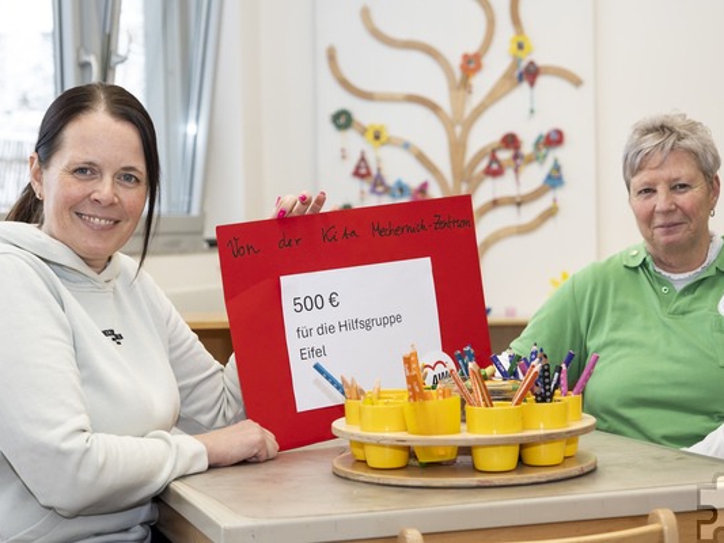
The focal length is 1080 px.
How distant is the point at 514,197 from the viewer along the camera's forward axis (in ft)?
14.2

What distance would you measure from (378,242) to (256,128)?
274 centimetres

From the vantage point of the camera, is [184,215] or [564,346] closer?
[564,346]

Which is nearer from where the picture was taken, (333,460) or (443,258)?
(333,460)

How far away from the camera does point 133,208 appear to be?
1800 mm

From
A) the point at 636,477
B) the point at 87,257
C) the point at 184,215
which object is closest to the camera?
the point at 636,477

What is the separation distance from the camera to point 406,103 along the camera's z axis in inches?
174

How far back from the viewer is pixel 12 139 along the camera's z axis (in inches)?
141

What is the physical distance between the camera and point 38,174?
5.89 feet

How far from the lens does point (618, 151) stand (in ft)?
13.8

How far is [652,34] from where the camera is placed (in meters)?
4.17

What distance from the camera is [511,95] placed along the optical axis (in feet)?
14.2

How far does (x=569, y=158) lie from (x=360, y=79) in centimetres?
92

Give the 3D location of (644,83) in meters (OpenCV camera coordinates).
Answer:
(1.09, -0.73, 4.19)

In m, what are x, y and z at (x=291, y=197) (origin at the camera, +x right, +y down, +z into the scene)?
(-0.12, -0.13, 1.85)

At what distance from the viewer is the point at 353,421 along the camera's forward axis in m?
1.58

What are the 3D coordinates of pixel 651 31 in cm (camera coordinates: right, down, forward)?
(111, -92, 418)

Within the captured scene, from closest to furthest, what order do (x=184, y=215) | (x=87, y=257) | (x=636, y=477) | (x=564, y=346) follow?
1. (x=636, y=477)
2. (x=87, y=257)
3. (x=564, y=346)
4. (x=184, y=215)

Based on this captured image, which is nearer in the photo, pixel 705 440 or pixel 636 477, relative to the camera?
pixel 636 477

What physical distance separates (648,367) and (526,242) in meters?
2.19

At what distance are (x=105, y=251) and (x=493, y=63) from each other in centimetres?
286

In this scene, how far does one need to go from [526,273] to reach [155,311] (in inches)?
102

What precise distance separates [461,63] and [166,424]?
295 centimetres
